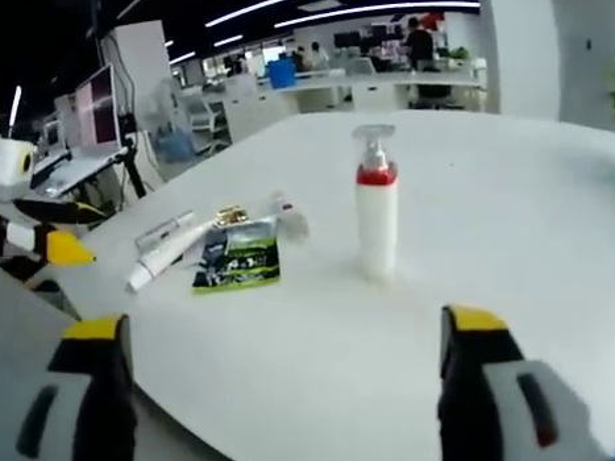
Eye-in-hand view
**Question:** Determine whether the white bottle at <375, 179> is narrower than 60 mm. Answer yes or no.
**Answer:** Yes

